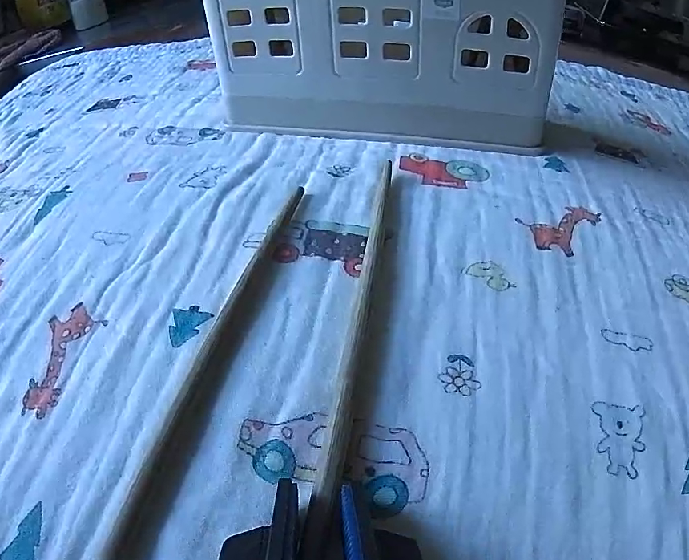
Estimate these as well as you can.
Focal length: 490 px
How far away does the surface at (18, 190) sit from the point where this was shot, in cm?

The depth is 26.1 cm.

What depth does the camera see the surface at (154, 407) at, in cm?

Depth: 14.4 cm.

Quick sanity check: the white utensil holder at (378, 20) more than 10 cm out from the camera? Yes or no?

yes

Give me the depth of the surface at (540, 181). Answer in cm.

Roughly 24.1 cm from the viewpoint.

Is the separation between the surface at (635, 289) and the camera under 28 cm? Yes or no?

yes

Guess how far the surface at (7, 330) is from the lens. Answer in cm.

The depth is 17.2 cm.

